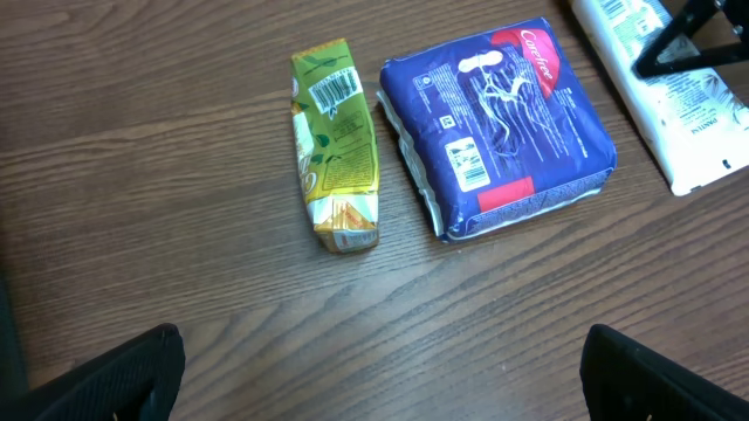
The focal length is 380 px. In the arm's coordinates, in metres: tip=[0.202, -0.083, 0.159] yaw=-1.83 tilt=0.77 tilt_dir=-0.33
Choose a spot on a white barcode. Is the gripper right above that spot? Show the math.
White barcode: pixel (464, 153)
Going straight down, the gripper lands at: (358, 337)
Offset right in the image ≈ 0.062 m
Offset up in the image ≈ 0.110 m
Image right, in the arm's axes = (cos(yaw), sin(yaw)) = (cos(-1.83), sin(-1.83)) = (-0.256, -0.967)
Image up, in the arm's axes = (-sin(yaw), cos(yaw)) = (0.967, -0.256)
Move = offset right * image right + offset up * image up = 0.062 * (-0.256, -0.967) + 0.110 * (0.967, -0.256) = (0.090, -0.088) m
Target = tip + move = (0.202, -0.083) + (0.090, -0.088) = (0.292, -0.171) m
Length of the move = sqrt(0.090^2 + (-0.088)^2) = 0.126 m
Lined up (within 0.02 m)? 0.126 >= 0.02, so no
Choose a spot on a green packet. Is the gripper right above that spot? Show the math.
Green packet: pixel (334, 128)
Going straight down, the gripper lands at: (358, 337)
Offset right in the image ≈ -0.019 m
Offset up in the image ≈ 0.125 m
Image right, in the arm's axes = (cos(yaw), sin(yaw)) = (cos(-1.83), sin(-1.83)) = (-0.256, -0.967)
Image up, in the arm's axes = (-sin(yaw), cos(yaw)) = (0.967, -0.256)
Move = offset right * image right + offset up * image up = -0.019 * (-0.256, -0.967) + 0.125 * (0.967, -0.256) = (0.126, -0.014) m
Target = tip + move = (0.202, -0.083) + (0.126, -0.014) = (0.328, -0.097) m
Length of the move = sqrt(0.126^2 + (-0.014)^2) = 0.127 m
Lined up (within 0.02 m)? 0.127 >= 0.02, so no
